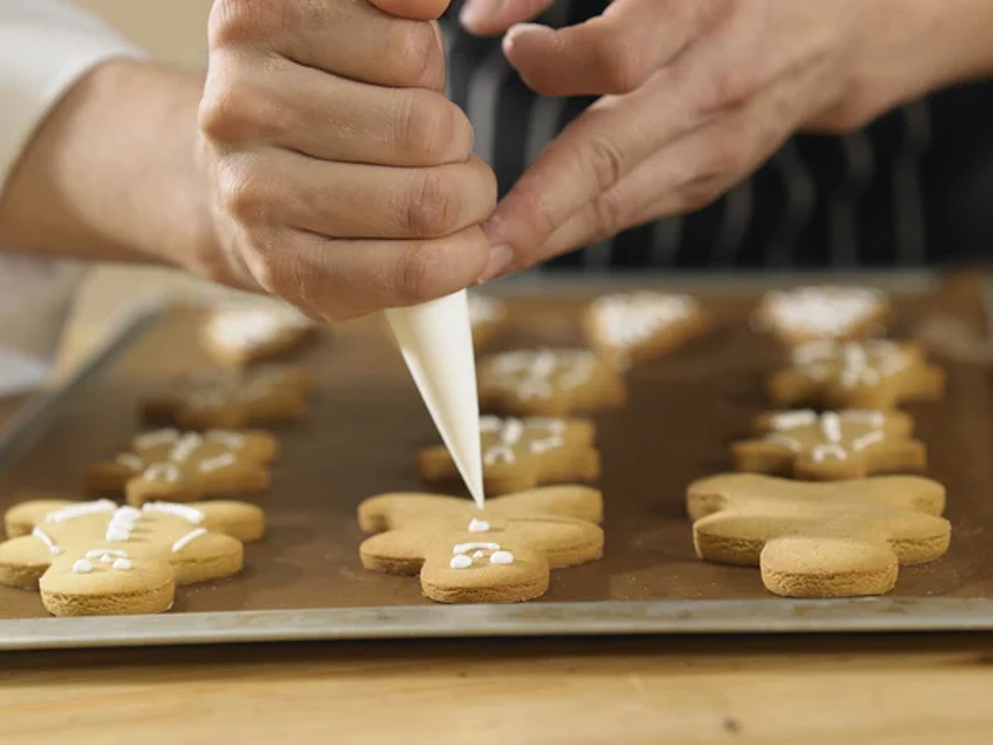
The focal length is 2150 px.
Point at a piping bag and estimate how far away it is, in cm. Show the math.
Location: (446, 378)
Edges: (426, 303), (480, 509)
Apparent size = √((480 − 426)² + (509 − 303)²) = 213 px
Actual size ≈ 6.5 cm
Depth = focal length × actual size ÷ apparent size = 2150 × 6.5 ÷ 213 = 65.6 cm
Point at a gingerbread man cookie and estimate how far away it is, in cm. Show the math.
Location: (820, 530)
Edges: (694, 527), (949, 537)
Apparent size = √((949 − 694)² + (537 − 527)²) = 255 px
Actual size ≈ 7.5 cm
Depth = focal length × actual size ÷ apparent size = 2150 × 7.5 ÷ 255 = 63.2 cm
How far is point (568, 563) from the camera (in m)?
0.636
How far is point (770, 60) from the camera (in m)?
0.727
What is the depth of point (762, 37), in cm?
72.3
